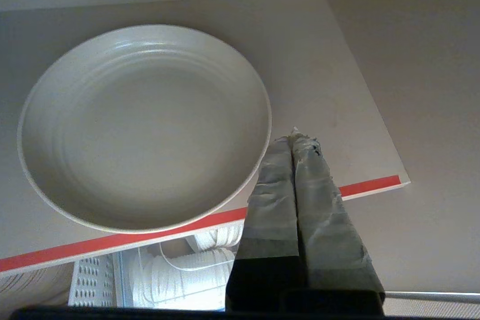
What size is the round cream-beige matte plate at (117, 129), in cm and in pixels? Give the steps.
Physical size ≈ 20.1 cm
Edges: (18, 129), (270, 129)
Apparent size = 270 − 18 = 252 px
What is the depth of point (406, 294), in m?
0.304
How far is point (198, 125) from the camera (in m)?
0.270
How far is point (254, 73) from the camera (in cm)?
27.8
